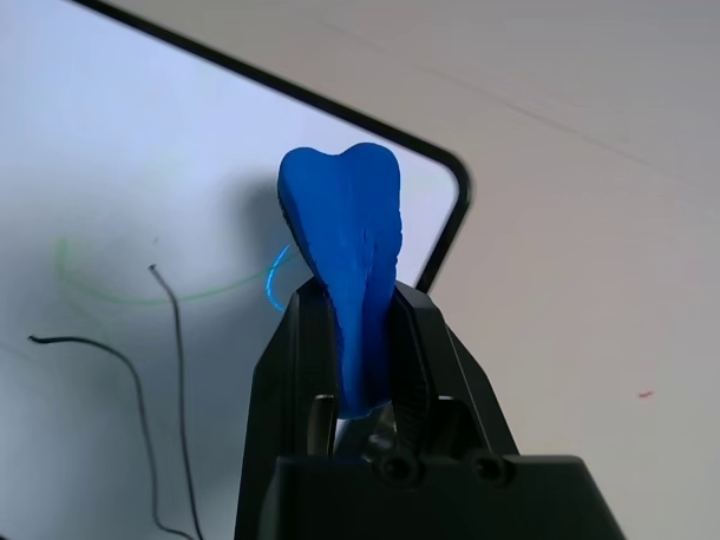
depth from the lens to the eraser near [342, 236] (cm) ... 11.6
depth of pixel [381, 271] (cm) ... 11.7
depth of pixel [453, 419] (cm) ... 8.6
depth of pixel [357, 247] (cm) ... 11.6
